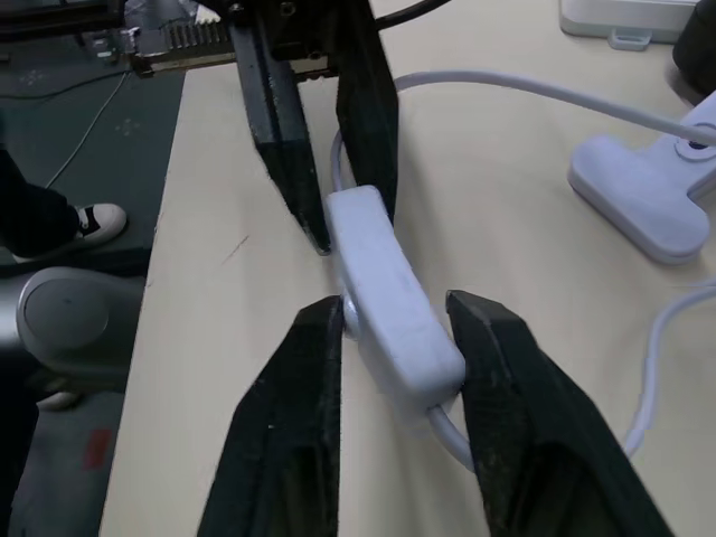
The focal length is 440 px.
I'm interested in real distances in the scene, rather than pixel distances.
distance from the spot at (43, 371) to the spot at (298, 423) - 33.3 centimetres
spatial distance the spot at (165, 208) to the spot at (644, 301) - 23.6 centimetres
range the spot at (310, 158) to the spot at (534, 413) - 8.5 centimetres
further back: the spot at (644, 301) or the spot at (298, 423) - the spot at (644, 301)
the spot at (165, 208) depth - 23.1 centimetres
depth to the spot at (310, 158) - 12.0 centimetres
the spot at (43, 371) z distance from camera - 31.3 centimetres
